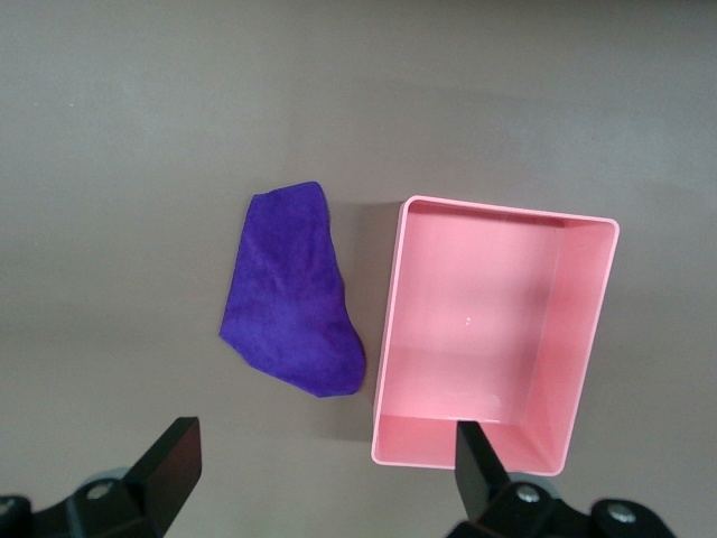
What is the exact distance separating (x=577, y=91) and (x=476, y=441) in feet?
1.771

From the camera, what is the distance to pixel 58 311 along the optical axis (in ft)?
1.843

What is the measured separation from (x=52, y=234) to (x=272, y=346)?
0.312 m

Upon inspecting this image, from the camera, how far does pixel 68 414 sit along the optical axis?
0.591m

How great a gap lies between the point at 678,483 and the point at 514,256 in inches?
17.72

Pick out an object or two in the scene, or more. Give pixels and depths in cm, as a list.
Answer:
- purple cloth [292, 294]: 56.5 cm
- empty pink bin [387, 337]: 50.3 cm

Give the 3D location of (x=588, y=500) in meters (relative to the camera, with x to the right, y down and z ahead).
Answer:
(0.346, 0.349, 0.653)

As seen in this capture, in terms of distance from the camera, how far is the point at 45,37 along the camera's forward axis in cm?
49.8

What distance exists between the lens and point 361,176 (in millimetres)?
543

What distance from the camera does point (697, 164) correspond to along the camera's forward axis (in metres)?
0.557

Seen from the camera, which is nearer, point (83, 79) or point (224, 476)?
point (83, 79)

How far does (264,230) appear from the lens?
1.803 ft

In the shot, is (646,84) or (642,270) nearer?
(646,84)

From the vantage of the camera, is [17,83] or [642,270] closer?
[17,83]

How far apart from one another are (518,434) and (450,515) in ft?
0.558

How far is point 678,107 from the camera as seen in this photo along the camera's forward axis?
0.541 metres

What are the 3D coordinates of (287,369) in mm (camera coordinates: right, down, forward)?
(-100, 133, 587)

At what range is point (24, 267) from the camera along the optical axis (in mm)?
549
